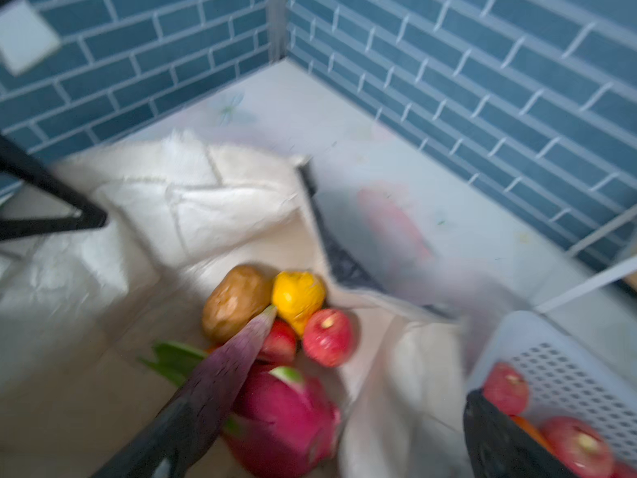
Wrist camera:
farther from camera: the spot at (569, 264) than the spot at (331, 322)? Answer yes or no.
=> Yes
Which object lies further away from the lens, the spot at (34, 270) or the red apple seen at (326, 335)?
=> the red apple seen at (326, 335)
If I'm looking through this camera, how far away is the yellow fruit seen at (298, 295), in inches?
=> Its depth is about 12.7 inches.
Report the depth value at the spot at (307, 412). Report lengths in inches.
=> Its depth is about 9.2 inches.
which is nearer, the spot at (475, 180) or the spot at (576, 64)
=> It's the spot at (576, 64).
